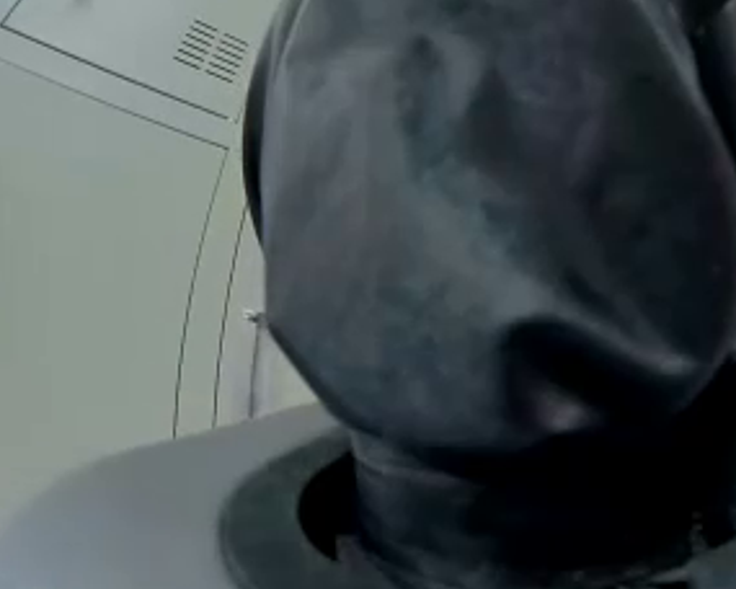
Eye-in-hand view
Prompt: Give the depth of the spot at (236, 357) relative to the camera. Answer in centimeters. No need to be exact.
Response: Approximately 37 cm

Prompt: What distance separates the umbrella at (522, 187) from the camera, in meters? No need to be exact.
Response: Approximately 0.06 m

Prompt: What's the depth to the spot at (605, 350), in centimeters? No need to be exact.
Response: Approximately 5 cm

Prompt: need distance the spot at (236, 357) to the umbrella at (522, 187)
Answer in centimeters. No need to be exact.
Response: Approximately 35 cm

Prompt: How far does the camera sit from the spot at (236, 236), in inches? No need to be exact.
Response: Approximately 15 in

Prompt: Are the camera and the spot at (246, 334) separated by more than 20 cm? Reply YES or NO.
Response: YES

